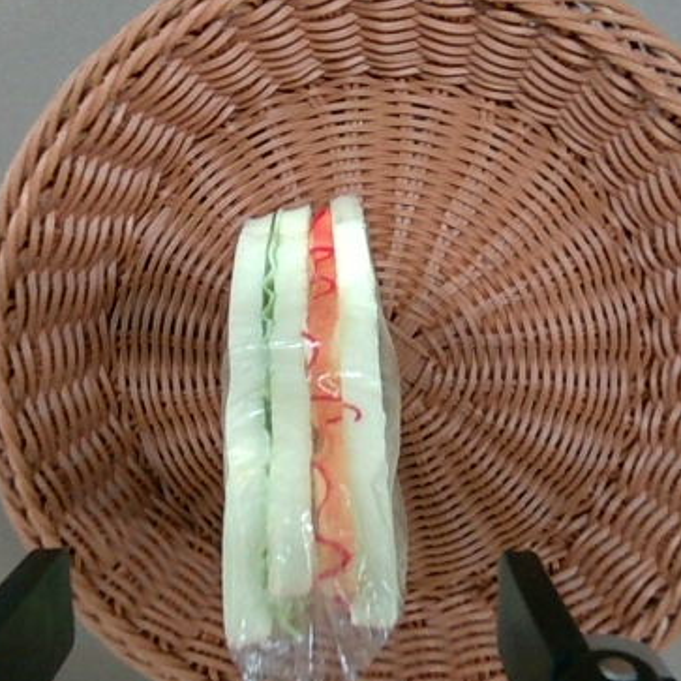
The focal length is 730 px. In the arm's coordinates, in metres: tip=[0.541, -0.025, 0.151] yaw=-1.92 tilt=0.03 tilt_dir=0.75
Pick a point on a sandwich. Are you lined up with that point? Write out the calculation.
Sandwich: pixel (312, 432)
Spot straight below the gripper: (304, 494)
Error right in the picture ≈ 0.001 m
Error up in the picture ≈ 0.014 m
Picture right, in the arm's axes = (cos(yaw), sin(yaw)) = (cos(-1.92), sin(-1.92)) = (-0.342, -0.940)
Picture up, in the arm's axes = (-sin(yaw), cos(yaw)) = (0.940, -0.342)
Move = error right × picture right + error up × picture up = 0.001 × (-0.342, -0.940) + 0.014 × (0.940, -0.342) = (0.013, -0.006) m
Goal = tip + move = (0.541, -0.025) + (0.013, -0.006) = (0.554, -0.031) m
Distance to move = √(0.013² + (-0.006)²) = 0.014 m
Lined up (within 0.02 m)? 0.014 < 0.02, so yes
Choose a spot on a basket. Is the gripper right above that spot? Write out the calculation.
Basket: pixel (584, 244)
Spot straight below the gripper: (304, 494)
Error right in the picture ≈ 0.102 m
Error up in the picture ≈ 0.065 m
Picture right, in the arm's axes = (cos(yaw), sin(yaw)) = (cos(-1.92), sin(-1.92)) = (-0.342, -0.940)
Picture up, in the arm's axes = (-sin(yaw), cos(yaw)) = (0.940, -0.342)
Move = error right × picture right + error up × picture up = 0.102 × (-0.342, -0.940) + 0.065 × (0.940, -0.342) = (0.026, -0.118) m
Goal = tip + move = (0.541, -0.025) + (0.026, -0.118) = (0.567, -0.143) m
Distance to move = √(0.026² + (-0.118)²) = 0.121 m
Lined up (within 0.02 m)? 0.121 ≥ 0.02, so no
